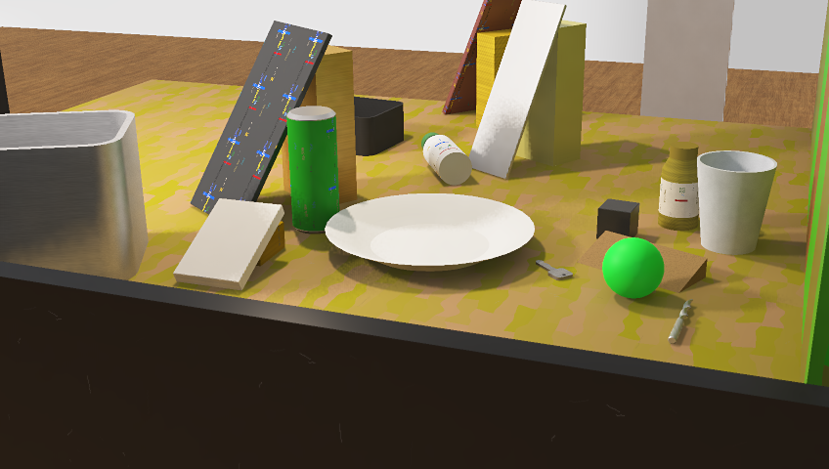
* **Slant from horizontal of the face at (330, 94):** 90°
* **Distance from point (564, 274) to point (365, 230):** 233 millimeters
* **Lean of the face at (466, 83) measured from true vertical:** 31°
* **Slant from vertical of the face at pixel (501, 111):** 25°
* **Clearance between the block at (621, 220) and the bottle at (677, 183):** 36 millimeters
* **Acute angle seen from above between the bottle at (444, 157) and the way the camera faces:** 13°
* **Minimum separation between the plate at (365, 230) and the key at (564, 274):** 23 millimeters
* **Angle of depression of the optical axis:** 21°
